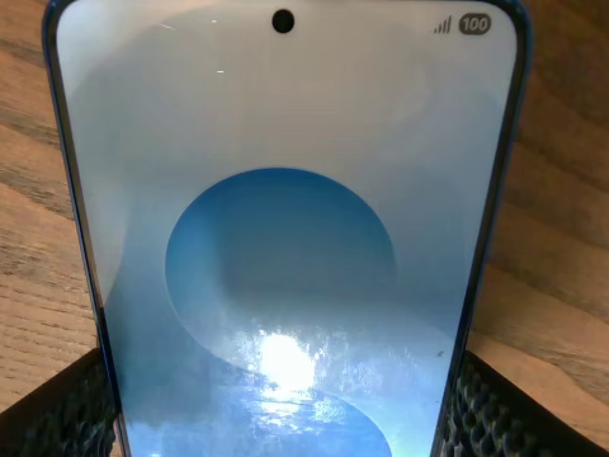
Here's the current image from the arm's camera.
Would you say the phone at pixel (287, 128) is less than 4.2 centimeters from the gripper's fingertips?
no
